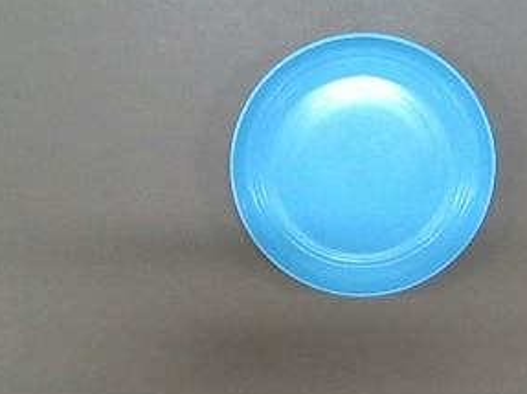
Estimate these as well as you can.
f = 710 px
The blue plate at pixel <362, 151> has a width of 197mm.
